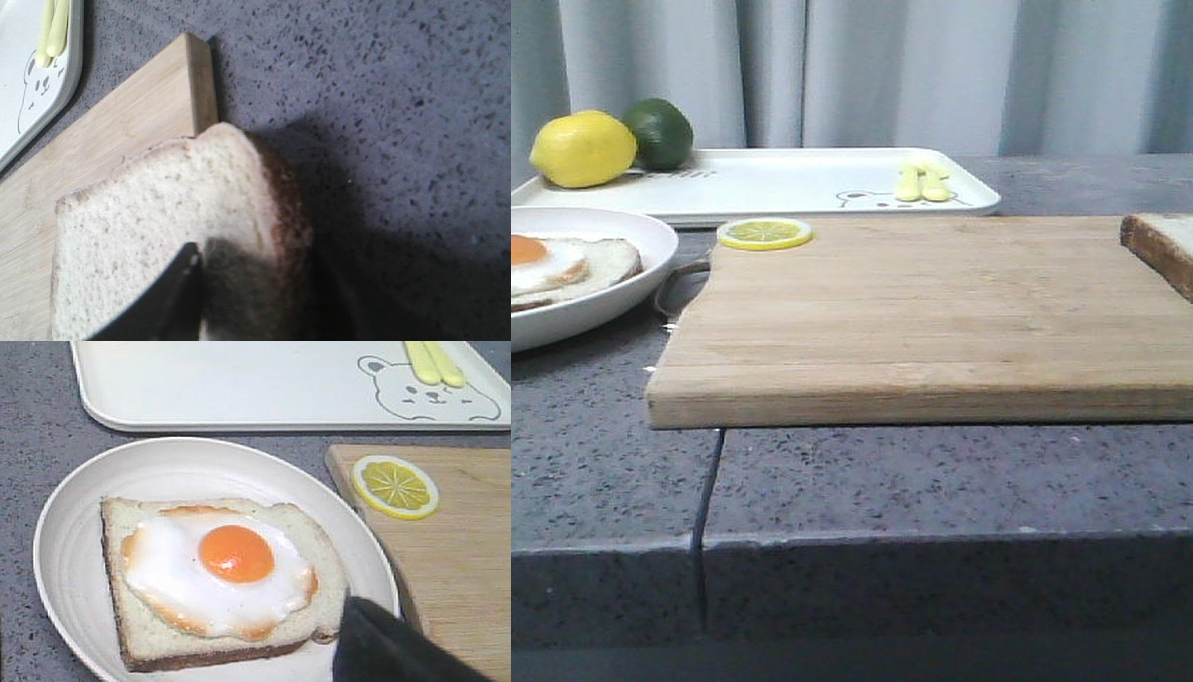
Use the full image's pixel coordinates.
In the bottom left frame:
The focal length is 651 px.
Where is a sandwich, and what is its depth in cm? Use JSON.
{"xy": [219, 577], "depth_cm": 33.7}
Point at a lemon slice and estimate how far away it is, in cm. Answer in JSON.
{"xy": [395, 485], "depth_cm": 43.6}
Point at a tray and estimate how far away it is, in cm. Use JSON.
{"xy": [272, 352], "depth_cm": 57.0}
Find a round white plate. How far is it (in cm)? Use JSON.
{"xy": [76, 558], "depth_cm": 35.6}
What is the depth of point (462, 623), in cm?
36.3
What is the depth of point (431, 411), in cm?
54.6
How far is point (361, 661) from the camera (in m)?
0.099
